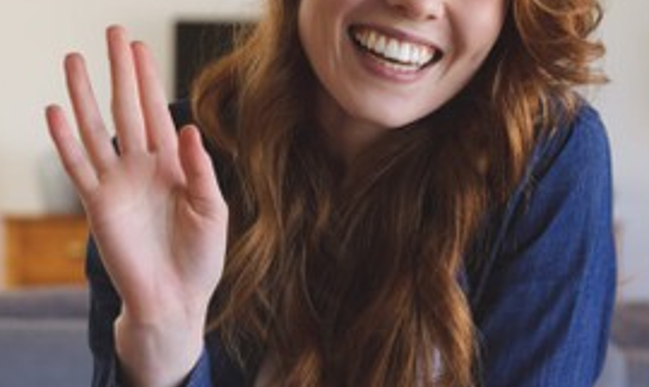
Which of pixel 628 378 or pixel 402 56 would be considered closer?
pixel 402 56

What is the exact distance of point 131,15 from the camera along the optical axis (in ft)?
27.0

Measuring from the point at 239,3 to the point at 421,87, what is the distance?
22.9ft

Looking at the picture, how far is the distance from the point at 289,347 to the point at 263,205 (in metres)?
0.11

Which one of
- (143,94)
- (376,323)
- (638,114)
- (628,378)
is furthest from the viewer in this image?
(638,114)

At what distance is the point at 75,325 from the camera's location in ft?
9.79

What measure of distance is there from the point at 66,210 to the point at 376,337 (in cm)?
676

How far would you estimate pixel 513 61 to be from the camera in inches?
57.0

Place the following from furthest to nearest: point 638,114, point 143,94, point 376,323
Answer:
point 638,114
point 376,323
point 143,94

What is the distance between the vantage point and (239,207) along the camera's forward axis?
4.75 ft

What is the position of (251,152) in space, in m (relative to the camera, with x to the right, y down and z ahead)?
(-0.05, -0.03, 1.45)

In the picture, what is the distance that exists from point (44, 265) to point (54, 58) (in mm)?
898

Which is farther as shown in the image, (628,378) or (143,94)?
(628,378)

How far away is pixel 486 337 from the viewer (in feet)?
4.53

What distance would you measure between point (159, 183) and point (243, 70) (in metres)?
0.35

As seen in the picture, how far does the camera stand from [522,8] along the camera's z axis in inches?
55.3

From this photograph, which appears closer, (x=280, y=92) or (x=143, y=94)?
(x=143, y=94)

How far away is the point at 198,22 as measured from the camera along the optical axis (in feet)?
26.7

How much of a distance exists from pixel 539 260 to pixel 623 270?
675 centimetres

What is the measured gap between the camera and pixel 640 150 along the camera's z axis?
812 centimetres

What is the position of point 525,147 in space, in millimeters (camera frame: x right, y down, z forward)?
(143, -33, 1430)

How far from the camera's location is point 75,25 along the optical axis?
8285 millimetres

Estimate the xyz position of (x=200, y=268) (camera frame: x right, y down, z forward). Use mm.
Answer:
(-73, 44, 1190)
